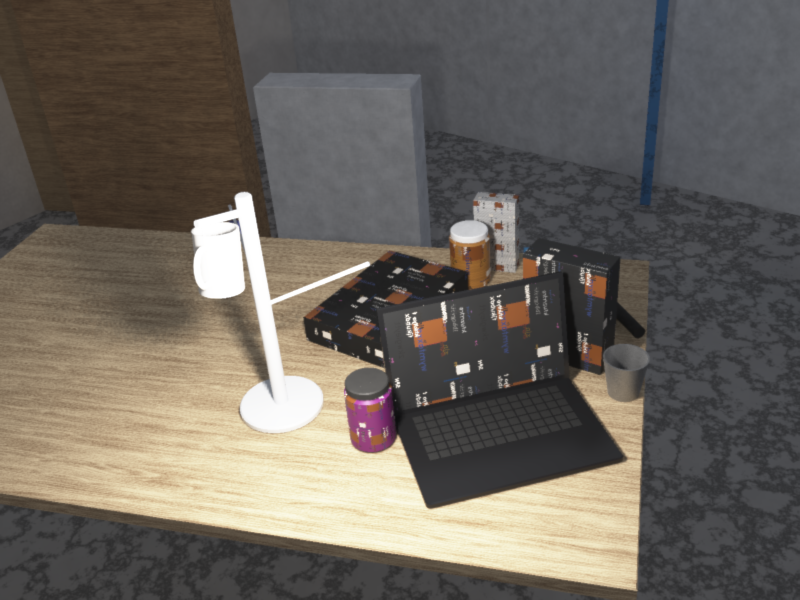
Q1. What's the camera's distance to the cup at x=621, y=379?
(1) 2.2 feet
(2) 4.8 feet
A1. (2) 4.8 feet

Q2. More than 3.1 feet between the camera and the box at x=581, y=297?
(1) Yes
(2) No
A2. (1) Yes

Q3. Work out which of the jar at x=471, y=251 and the spot at x=533, y=347 is closer to the camera.
(1) the spot at x=533, y=347
(2) the jar at x=471, y=251
A3. (1) the spot at x=533, y=347

Q4. whats closer to the camera the spot at x=393, y=126 or the spot at x=504, y=423
(1) the spot at x=393, y=126
(2) the spot at x=504, y=423
A4. (2) the spot at x=504, y=423

Q5. Camera distance of the spot at x=275, y=374?
(1) 4.9 feet
(2) 10.0 feet
A5. (1) 4.9 feet

Q6. If I'm looking through this camera, how far away is the spot at x=262, y=583?
(1) 18.8 feet
(2) 4.9 feet
(3) 7.7 feet
(4) 12.0 feet
A6. (3) 7.7 feet

